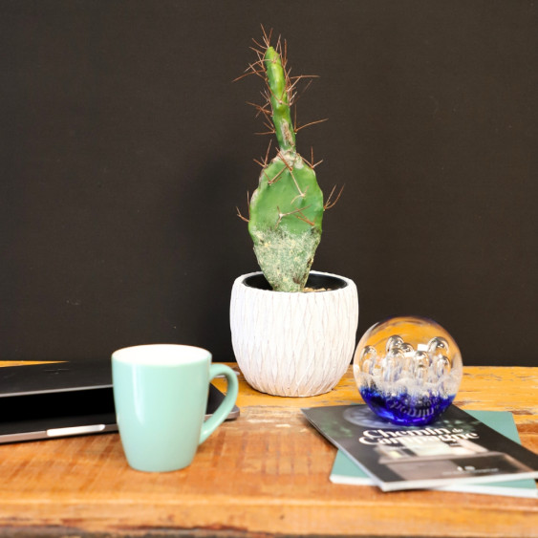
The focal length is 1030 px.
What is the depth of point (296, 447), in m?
0.895
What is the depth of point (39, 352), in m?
1.188
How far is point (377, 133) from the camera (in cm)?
115.8
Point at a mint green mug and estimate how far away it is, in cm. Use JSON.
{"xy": [166, 403], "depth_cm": 82.5}
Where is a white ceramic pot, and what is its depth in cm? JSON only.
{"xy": [293, 333], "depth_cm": 100.6}
